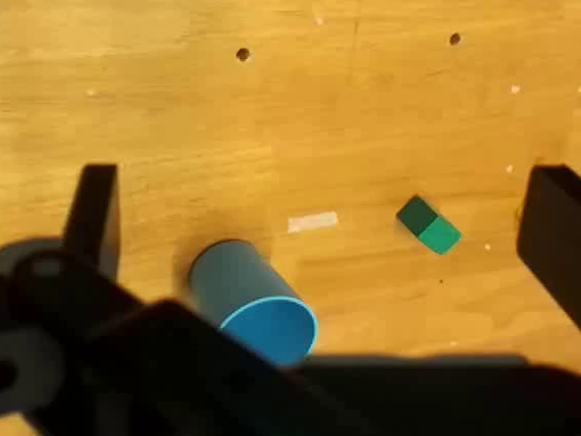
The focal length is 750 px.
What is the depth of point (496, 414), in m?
0.09
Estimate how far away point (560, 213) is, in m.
0.15
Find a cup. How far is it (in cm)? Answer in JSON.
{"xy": [235, 279], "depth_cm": 51.2}
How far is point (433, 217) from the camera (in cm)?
56.3
